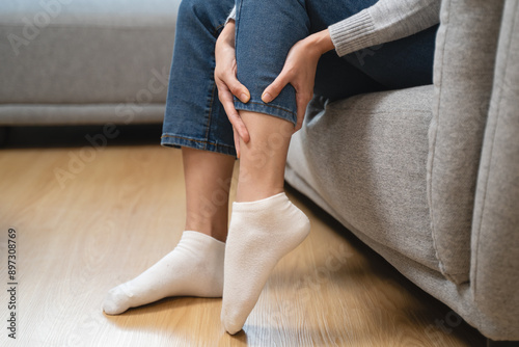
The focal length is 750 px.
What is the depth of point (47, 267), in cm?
142.7
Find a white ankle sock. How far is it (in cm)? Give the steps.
Location: (256, 251)
Opposite edges: (223, 325), (283, 193)
Span in pixels = √((283 − 223)² + (325 − 193)²) = 145 px
True span ≈ 22.0 cm
Depth = focal length × true span ÷ span in pixels = 750 × 22.0 ÷ 145 = 113.8 cm
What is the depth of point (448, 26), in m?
0.948
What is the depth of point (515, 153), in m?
0.882
